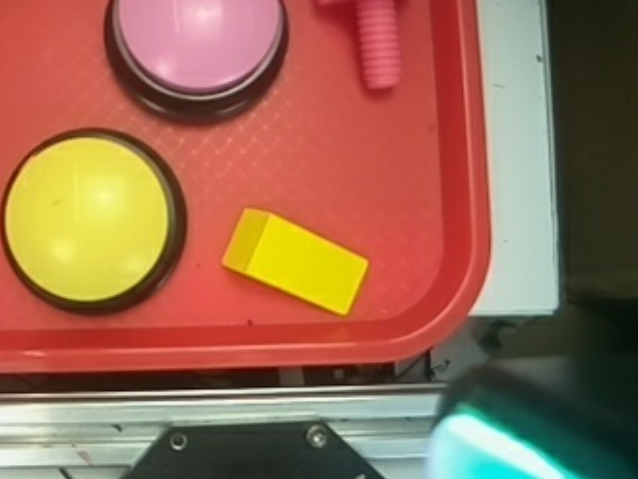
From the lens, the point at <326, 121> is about 31.6 centimeters away.
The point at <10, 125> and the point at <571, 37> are 28.5 centimeters apart.
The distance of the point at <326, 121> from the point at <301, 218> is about 4.9 centimeters.
